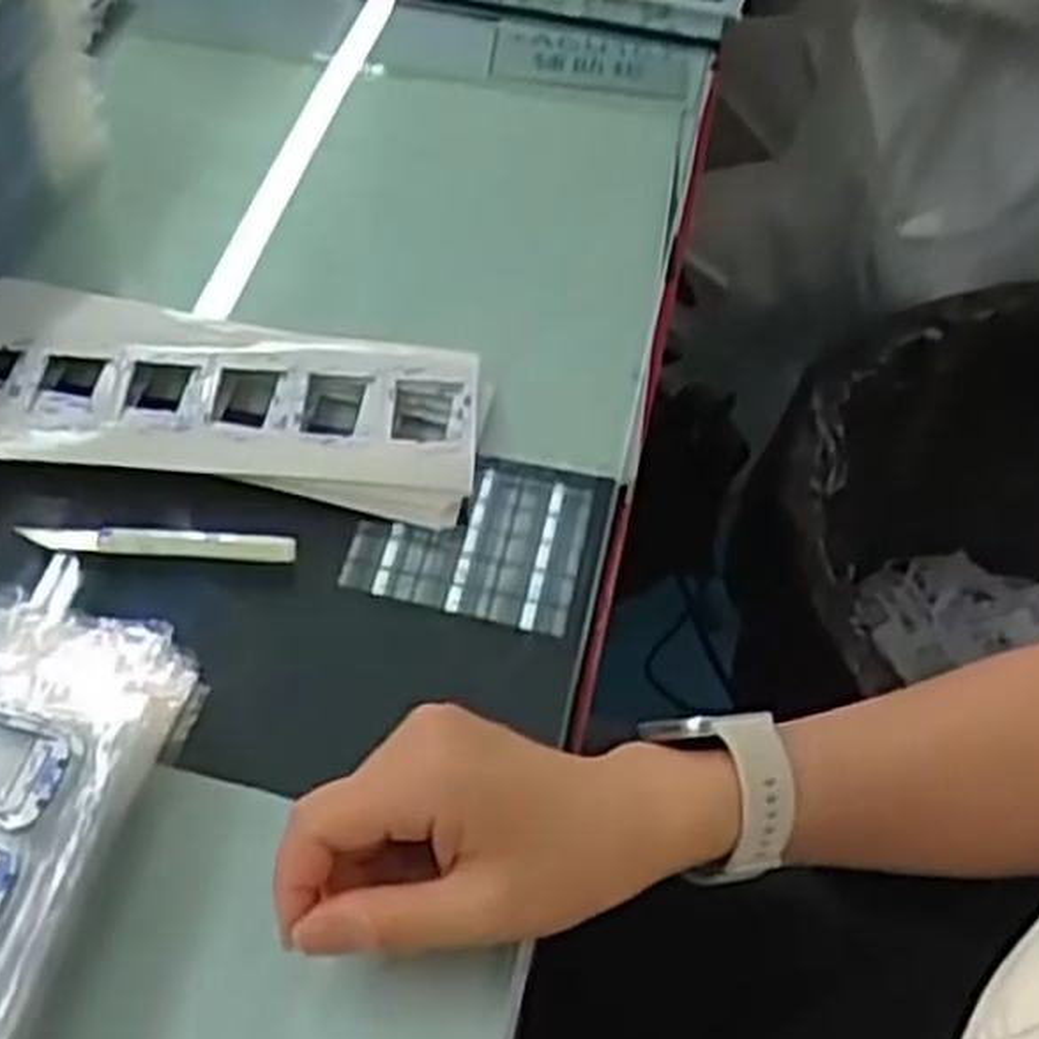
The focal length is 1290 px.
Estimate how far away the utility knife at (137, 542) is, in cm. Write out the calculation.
Opposite edges: (18, 535), (296, 551)
Real size parallel to the image plane: about 11.0 cm
Apparent size = sqrt((296 - 18)^2 + (551 - 535)^2) = 278 px
Depth = focal length * real size / apparent size = 1290 * 11.0 / 278 = 51.0 cm
